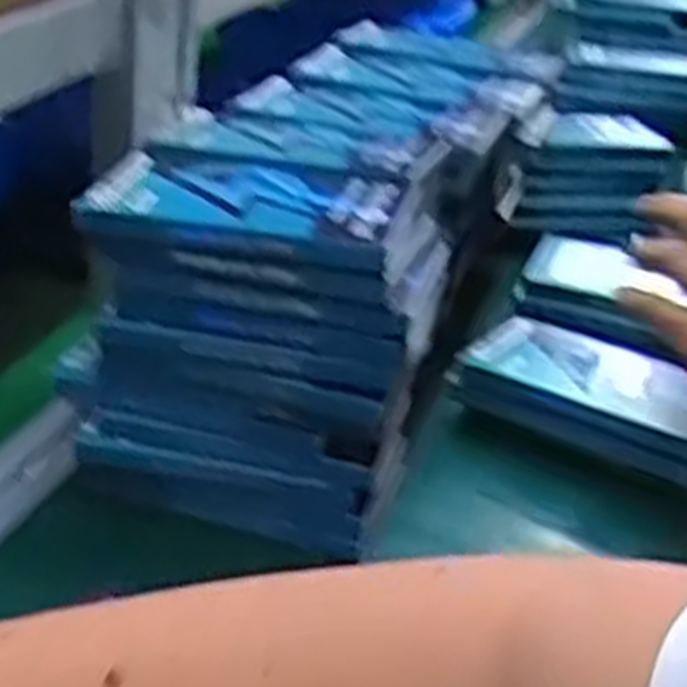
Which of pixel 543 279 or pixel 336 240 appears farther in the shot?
pixel 543 279

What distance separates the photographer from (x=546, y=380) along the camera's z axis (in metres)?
0.68

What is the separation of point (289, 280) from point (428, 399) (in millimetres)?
202

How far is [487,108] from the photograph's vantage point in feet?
2.31

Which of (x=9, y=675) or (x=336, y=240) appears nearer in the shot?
(x=9, y=675)

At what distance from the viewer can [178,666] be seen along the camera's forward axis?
0.29m

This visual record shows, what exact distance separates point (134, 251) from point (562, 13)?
3.469ft

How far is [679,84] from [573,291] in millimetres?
490

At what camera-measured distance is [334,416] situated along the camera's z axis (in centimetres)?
54.9

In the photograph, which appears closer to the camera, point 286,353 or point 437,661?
point 437,661

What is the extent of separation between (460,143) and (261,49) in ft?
2.35

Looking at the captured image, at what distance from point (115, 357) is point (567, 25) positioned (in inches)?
41.48

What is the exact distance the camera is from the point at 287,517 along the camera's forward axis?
578 millimetres

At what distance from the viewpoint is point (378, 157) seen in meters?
0.60

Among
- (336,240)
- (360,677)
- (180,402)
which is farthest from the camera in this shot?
(180,402)

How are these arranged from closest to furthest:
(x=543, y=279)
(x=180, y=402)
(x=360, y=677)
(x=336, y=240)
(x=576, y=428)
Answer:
1. (x=360, y=677)
2. (x=336, y=240)
3. (x=180, y=402)
4. (x=576, y=428)
5. (x=543, y=279)

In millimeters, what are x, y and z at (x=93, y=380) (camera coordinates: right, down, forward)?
(-117, 17, 581)

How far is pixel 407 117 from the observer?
0.68m

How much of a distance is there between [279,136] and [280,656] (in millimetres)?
367

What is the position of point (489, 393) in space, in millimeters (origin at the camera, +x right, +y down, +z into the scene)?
(77, 27, 684)

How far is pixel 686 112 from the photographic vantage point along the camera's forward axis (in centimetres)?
122.5

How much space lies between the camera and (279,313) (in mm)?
530

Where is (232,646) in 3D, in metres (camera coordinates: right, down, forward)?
(-0.026, 0.071, 0.293)
